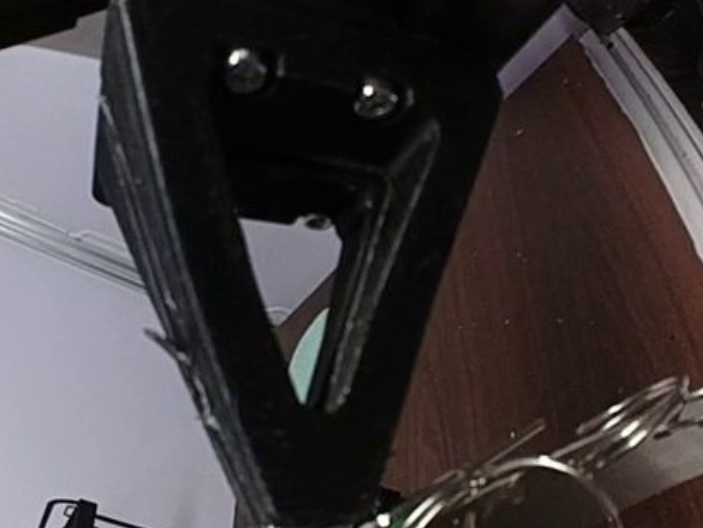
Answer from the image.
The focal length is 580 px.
what is distance of the point at x=619, y=196 to the camera
1: 0.765 m
2: 1.433 m
3: 0.409 m
4: 0.218 m
Answer: 3
checking depth order, the point at x=640, y=515 or the point at x=683, y=59 nearer the camera?
1: the point at x=683, y=59
2: the point at x=640, y=515
Answer: 2
Is the point at x=270, y=460 nearer the camera than the point at x=102, y=329, or is it the reverse?
1: the point at x=102, y=329
2: the point at x=270, y=460
Answer: 2
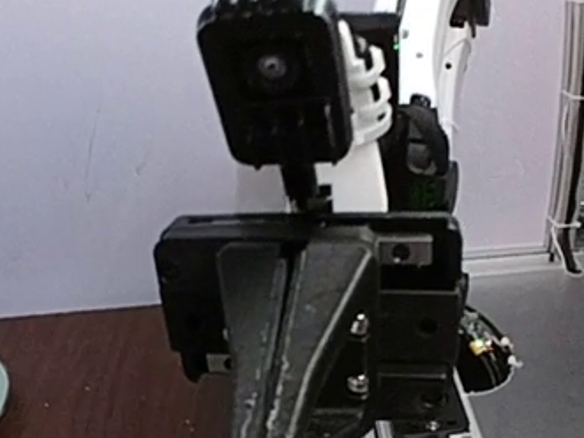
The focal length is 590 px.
what is distance of the point at x=6, y=355 to the camera
1: 0.636 m
2: 0.312 m
3: 1.296 m
4: 2.640 m
Answer: 1
checking depth order, the point at x=180, y=271 or the point at x=129, y=131 nearer the camera?
1: the point at x=180, y=271
2: the point at x=129, y=131
Answer: 1
Is the point at x=419, y=218 nearer the camera than the point at x=85, y=276, or is it the reverse?
1: the point at x=419, y=218
2: the point at x=85, y=276
Answer: 1
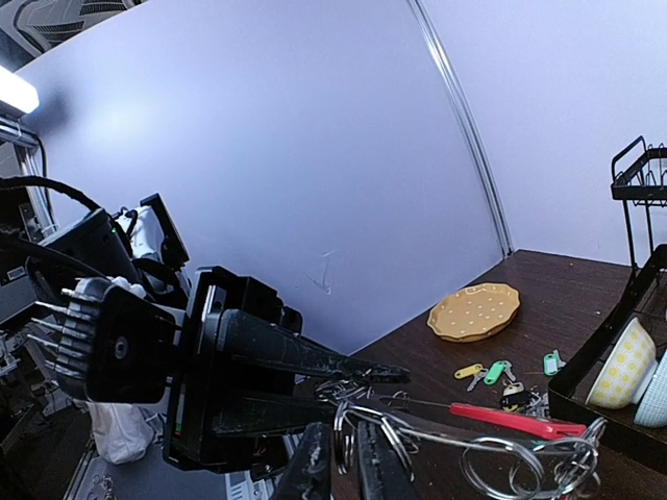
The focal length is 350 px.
what is distance of the point at x=563, y=327 to the camera
1: 0.153 m
2: 0.281 m
3: 0.947 m
4: 0.516 m
Answer: 4
